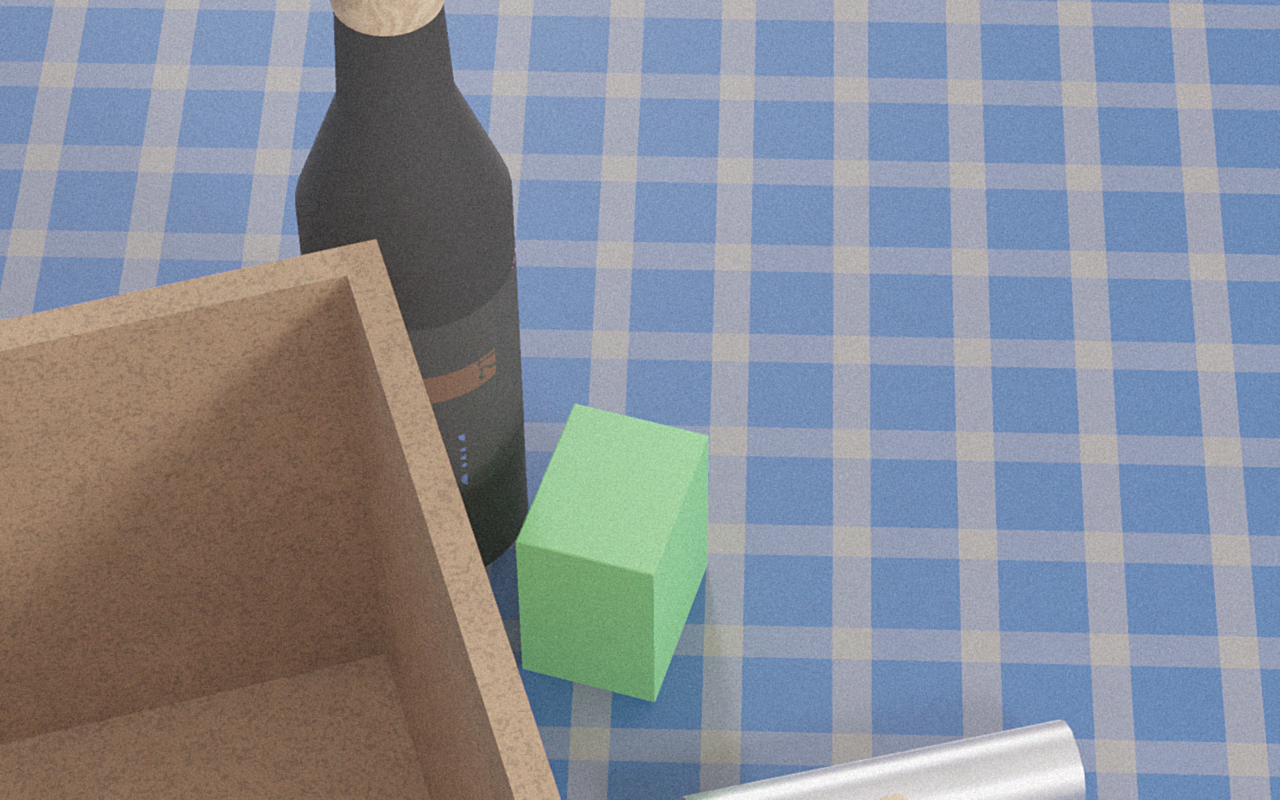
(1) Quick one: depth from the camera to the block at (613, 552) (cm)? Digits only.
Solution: 106.4
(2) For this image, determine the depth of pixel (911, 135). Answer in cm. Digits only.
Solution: 125.0
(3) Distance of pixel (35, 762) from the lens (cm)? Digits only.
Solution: 109.1
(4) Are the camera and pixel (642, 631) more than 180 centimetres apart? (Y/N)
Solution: N
